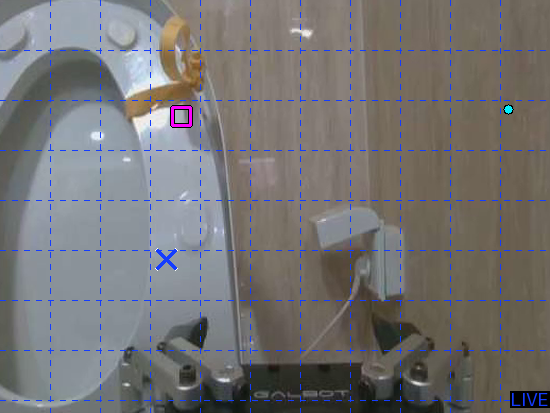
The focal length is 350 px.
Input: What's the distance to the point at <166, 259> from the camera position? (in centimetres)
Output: 35.4 cm.
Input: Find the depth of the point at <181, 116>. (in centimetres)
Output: 38.8 cm.
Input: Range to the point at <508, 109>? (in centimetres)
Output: 37.6 cm.
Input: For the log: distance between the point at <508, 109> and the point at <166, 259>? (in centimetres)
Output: 39.0 cm.
